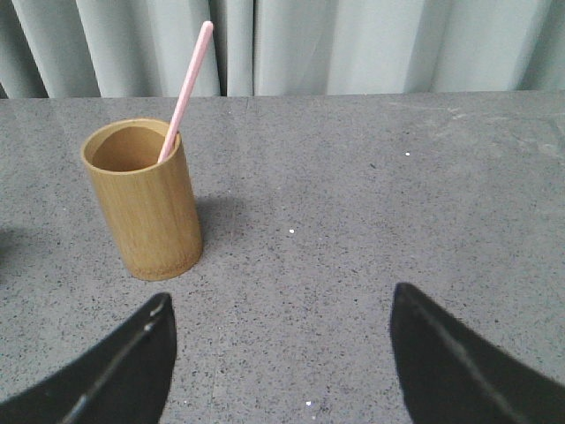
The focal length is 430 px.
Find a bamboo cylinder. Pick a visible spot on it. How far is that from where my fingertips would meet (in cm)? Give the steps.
Where the fingertips would meet: at (290, 321), depth ≈ 11.7 cm
Bamboo cylinder: at (146, 198), depth ≈ 34.1 cm
Ahead = object depth - fingertip depth = 34.1 - 11.7 = 22.4 cm
Right of the fingertips ≈ -10.7 cm
Down from the fingertips ≈ -3.5 cm
Distance = sqrt(ahead^2 + right^2 + down^2) = sqrt(22.4^2 + (-10.7)^2 + (-3.5)^2) = 25.1 cm
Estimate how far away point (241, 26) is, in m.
0.62
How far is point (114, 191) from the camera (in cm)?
33.5
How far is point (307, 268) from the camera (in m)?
0.42
